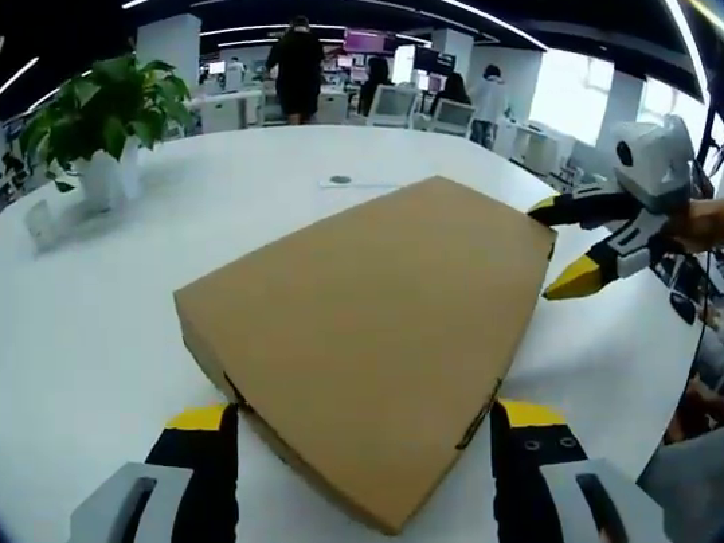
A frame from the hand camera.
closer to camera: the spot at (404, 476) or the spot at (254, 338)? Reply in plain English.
Of the spot at (404, 476) and the spot at (254, 338), the lower depth value goes to the spot at (404, 476).
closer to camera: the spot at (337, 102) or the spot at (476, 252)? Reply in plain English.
Of the spot at (337, 102) and the spot at (476, 252), the lower depth value goes to the spot at (476, 252).
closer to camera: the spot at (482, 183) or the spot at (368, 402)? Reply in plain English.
Of the spot at (482, 183) and the spot at (368, 402), the lower depth value goes to the spot at (368, 402).
